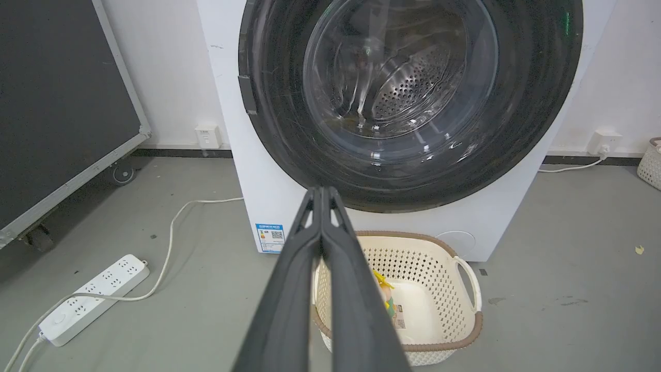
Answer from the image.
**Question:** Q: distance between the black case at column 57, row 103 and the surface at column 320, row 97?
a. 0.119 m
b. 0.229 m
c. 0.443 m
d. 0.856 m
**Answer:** d

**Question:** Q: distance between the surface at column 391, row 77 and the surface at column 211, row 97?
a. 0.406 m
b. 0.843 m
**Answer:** b

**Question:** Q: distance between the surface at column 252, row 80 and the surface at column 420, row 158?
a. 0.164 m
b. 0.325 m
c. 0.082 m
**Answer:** b

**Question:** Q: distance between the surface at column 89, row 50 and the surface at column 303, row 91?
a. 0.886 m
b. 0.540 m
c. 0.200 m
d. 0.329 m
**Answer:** a

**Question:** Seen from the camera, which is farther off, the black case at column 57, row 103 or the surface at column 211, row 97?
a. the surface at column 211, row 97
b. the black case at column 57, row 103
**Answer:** a

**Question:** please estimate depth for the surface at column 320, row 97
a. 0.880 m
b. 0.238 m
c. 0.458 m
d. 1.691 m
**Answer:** c

